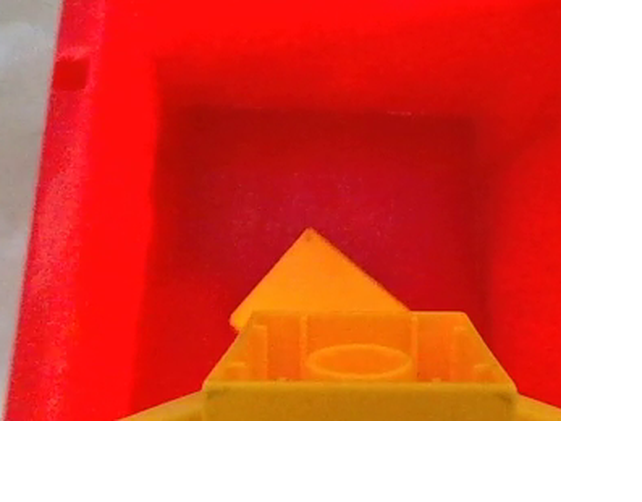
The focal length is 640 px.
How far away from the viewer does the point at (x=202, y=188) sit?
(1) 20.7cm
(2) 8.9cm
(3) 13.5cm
1
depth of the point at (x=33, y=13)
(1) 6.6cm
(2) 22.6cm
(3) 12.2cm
2
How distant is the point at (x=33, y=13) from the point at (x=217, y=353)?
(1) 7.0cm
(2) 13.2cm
2
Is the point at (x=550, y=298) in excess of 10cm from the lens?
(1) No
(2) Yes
2
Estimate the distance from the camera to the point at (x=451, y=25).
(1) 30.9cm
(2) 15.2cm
2
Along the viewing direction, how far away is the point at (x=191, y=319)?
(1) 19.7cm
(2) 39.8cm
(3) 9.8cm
1
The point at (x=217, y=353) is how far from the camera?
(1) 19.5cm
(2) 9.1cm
1
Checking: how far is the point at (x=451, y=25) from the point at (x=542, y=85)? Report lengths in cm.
2.7cm
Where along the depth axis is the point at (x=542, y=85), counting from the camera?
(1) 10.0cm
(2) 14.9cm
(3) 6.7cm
2
